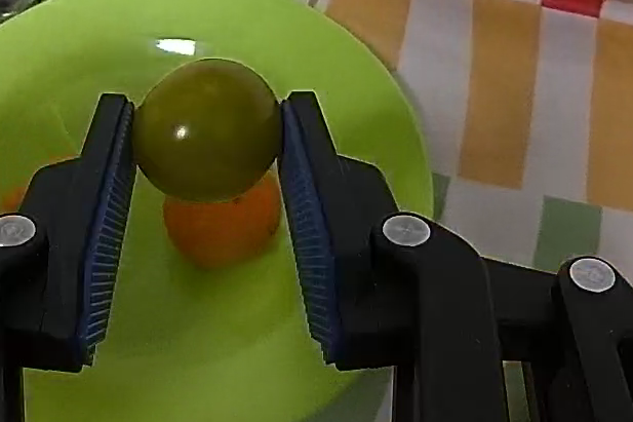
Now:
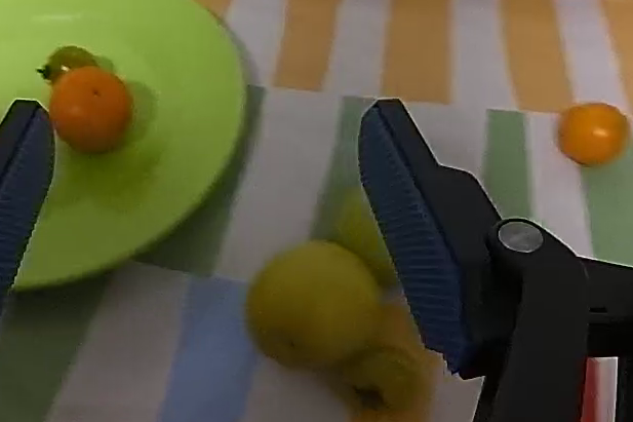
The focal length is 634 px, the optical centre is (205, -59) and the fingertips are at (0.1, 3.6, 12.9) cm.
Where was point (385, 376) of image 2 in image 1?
out of view
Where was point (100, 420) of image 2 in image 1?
out of view
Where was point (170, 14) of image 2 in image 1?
[329, 61]
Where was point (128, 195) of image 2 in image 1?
[264, 314]
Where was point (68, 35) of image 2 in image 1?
[184, 62]
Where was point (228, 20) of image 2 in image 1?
[399, 68]
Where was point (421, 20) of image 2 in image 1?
[630, 86]
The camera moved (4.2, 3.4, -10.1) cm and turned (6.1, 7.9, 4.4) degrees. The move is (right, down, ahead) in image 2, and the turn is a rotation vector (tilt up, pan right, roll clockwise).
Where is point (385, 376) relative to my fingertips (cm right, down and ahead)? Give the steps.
Match in image 1: out of view, so can't triangulate
Estimated depth ≈ 17.4 cm
Right of the camera ≈ 6.2 cm
Down from the camera ≈ 15.0 cm
Offset = (right, down, depth) − fingertips = (6.2, 15.0, 17.4) − (0.1, 3.6, 12.9) = (6.1, 11.4, 4.5) cm
Is that point where the fingertips would close? no
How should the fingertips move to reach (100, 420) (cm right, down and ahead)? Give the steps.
Match in image 1: out of view, so can't triangulate
Estimated depth ≈ 18.6 cm
Right of the camera ≈ -4.0 cm
Down from the camera ≈ 18.0 cm
Offset = (right, down, depth) − fingertips = (-4.0, 18.0, 18.6) − (0.1, 3.6, 12.9) = (-4.1, 14.4, 5.7) cm
Is that point where the fingertips would close? no
